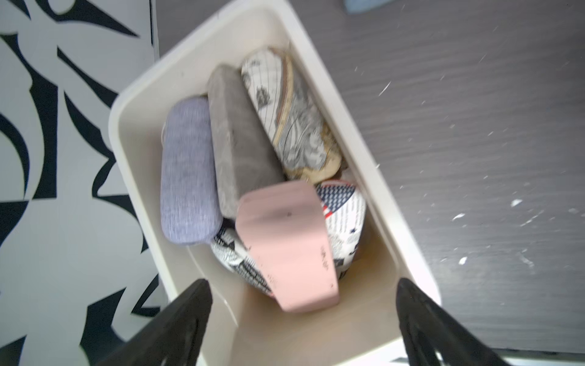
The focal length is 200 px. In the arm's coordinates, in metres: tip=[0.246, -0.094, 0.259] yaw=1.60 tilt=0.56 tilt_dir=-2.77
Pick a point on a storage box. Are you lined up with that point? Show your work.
Storage box: at (240, 32)
Going straight down, the gripper lands at: (316, 248)
Error right in the picture ≈ -0.075 m
Error up in the picture ≈ 0.188 m
Picture right, in the arm's axes = (cos(yaw), sin(yaw)) = (cos(1.60), sin(1.60)) = (-0.029, 1.000)
Picture up, in the arm's axes = (-sin(yaw), cos(yaw)) = (-1.000, -0.029)
Move = error right × picture right + error up × picture up = -0.075 × (-0.029, 1.000) + 0.188 × (-1.000, -0.029) = (-0.186, -0.080) m
New position = tip + move = (0.246, -0.094) + (-0.186, -0.080) = (0.060, -0.174) m
Length of the move = √((-0.186)² + (-0.080)²) = 0.202 m
Lined up (within 0.02 m)? 0.202 ≥ 0.02, so no
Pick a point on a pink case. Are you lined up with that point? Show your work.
Pink case: at (281, 227)
Going straight down, the gripper lands at: (316, 248)
Error right in the picture ≈ -0.025 m
Error up in the picture ≈ 0.017 m
Picture right, in the arm's axes = (cos(yaw), sin(yaw)) = (cos(1.60), sin(1.60)) = (-0.029, 1.000)
Picture up, in the arm's axes = (-sin(yaw), cos(yaw)) = (-1.000, -0.029)
Move = error right × picture right + error up × picture up = -0.025 × (-0.029, 1.000) + 0.017 × (-1.000, -0.029) = (-0.016, -0.025) m
New position = tip + move = (0.246, -0.094) + (-0.016, -0.025) = (0.230, -0.119) m
Length of the move = √((-0.016)² + (-0.025)²) = 0.030 m
Lined up (within 0.02 m)? 0.030 ≥ 0.02, so no
